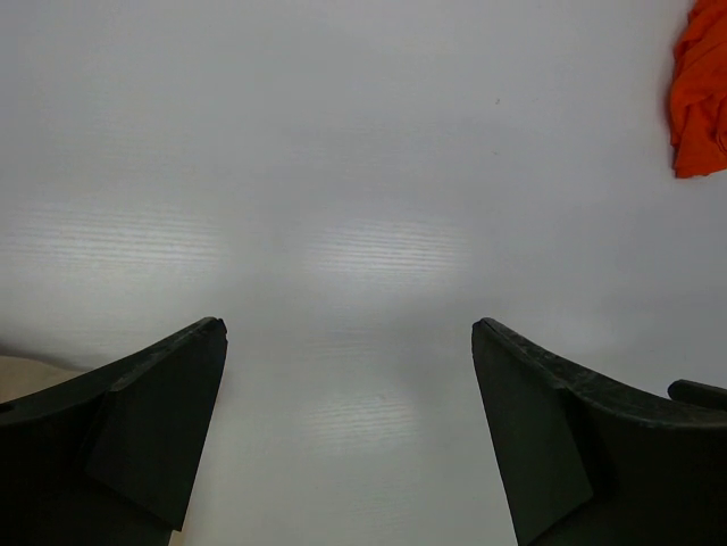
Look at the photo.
Q1. I'd like the distance from the camera to pixel (422, 226). [mm] Just the number.
A1. 403

Q2. distance from camera to pixel (53, 107), in mm? Just the number.
A2. 313

Q3. How far away does pixel (294, 379) sit from the point where this was shot, in mm? Just the number.
A3. 365

Q4. How far is pixel (91, 448) from me, looking through this camera, in mm? Just the number.
A4. 78

Q5. how much behind pixel (170, 342) is pixel (262, 279)
[mm] Just the number.
A5. 241

Q6. From this vantage point, how far off is pixel (510, 474), in mm? Just the number.
A6. 115

